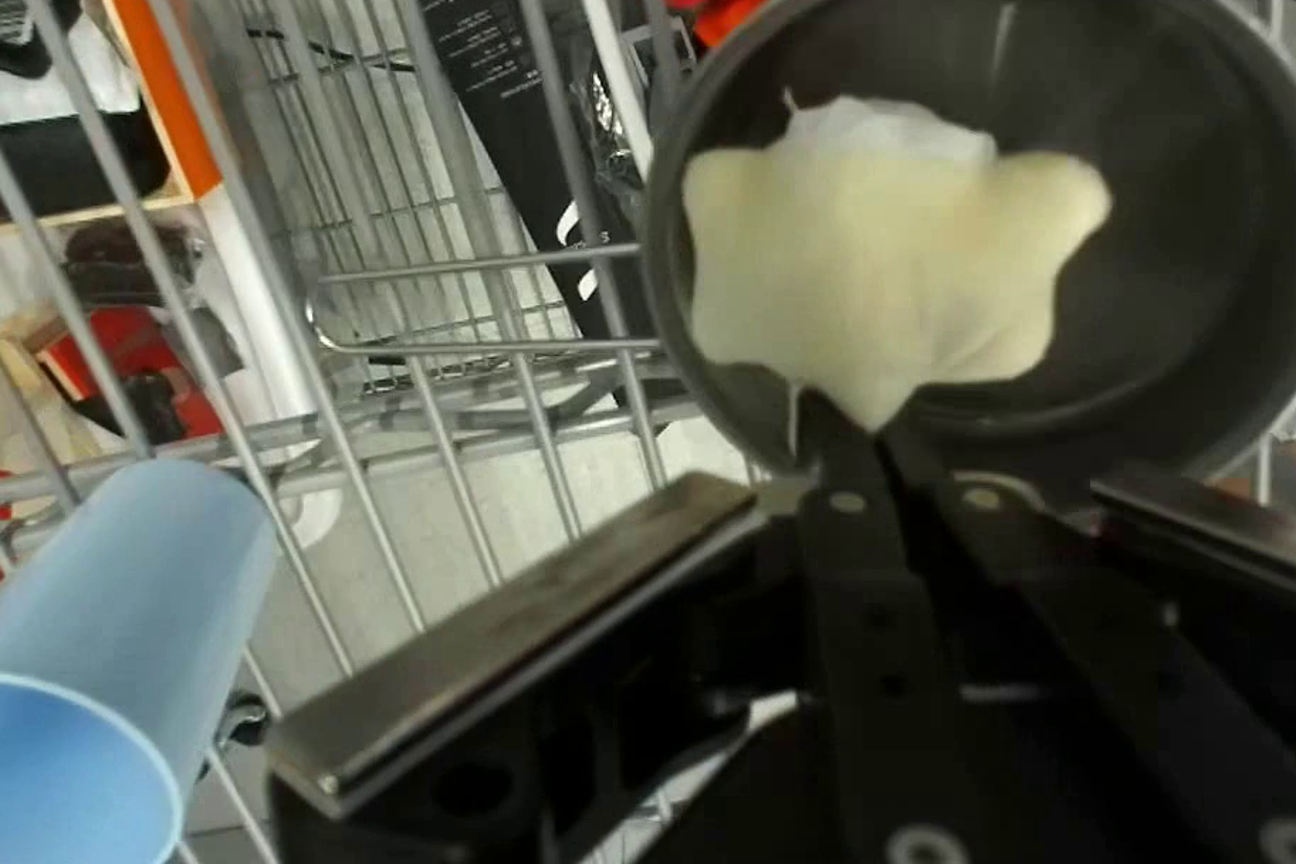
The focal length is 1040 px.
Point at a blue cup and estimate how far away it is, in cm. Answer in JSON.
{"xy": [47, 724], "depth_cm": 17.1}
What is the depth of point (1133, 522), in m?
0.122
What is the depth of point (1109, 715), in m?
0.085
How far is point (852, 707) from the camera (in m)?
0.085
